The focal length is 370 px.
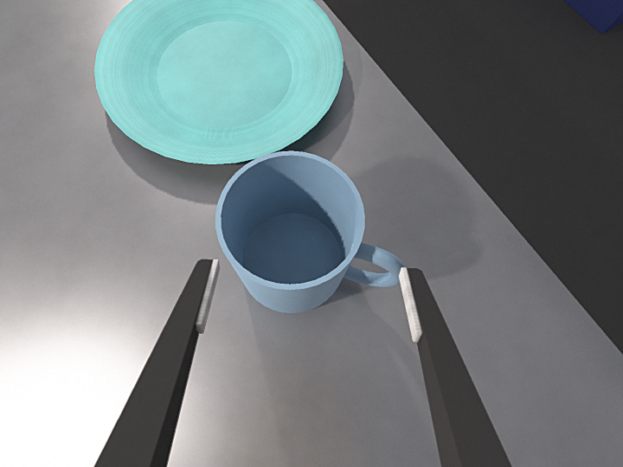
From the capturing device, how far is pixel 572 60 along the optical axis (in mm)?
1397

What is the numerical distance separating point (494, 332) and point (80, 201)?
0.351 metres

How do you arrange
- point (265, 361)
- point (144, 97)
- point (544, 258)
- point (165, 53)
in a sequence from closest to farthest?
point (265, 361) < point (144, 97) < point (165, 53) < point (544, 258)

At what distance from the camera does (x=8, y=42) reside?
363 millimetres

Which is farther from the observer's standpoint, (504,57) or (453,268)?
(504,57)

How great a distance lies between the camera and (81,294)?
286 mm

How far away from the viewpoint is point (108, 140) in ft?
1.088

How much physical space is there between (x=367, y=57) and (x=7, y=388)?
0.409 m

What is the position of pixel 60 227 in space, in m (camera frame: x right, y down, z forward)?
(-0.204, -0.005, 0.303)

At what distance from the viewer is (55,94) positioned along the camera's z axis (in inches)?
13.60

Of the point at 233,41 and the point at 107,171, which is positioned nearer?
the point at 107,171

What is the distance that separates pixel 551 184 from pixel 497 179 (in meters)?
0.177

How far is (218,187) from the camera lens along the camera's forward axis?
1.053 feet

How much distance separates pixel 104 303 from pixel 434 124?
4.028 feet

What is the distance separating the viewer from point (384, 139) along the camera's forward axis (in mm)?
343

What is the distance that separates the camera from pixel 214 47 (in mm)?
366

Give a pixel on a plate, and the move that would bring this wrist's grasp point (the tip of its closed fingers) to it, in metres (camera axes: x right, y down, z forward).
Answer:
[218,75], offset (-0.088, -0.161, 0.231)

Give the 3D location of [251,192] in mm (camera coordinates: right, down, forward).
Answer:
(-40, -27, 249)

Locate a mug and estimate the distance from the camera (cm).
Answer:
[297, 231], 30.6 cm
